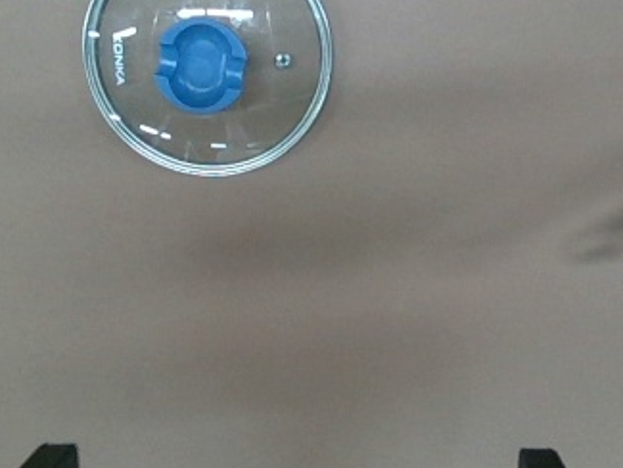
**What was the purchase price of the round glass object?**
The photo cannot show that.

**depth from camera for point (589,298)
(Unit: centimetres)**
About 58.7 centimetres.

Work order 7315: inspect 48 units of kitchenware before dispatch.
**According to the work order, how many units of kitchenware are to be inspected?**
48 units

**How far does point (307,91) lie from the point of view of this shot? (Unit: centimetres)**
About 52.1 centimetres.

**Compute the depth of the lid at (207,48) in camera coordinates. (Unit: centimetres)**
About 47.0 centimetres.

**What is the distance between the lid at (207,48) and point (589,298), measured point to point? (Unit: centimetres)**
About 35.4 centimetres.

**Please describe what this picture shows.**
A round, transparent glass lid with a blue knob rests on a plain greyish-brown surface, with two dark gripper tips visible at the bottom edge and faint shadows across the surface.

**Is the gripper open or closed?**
The gripper appears to be open, as its two dark fingertips are set well apart.

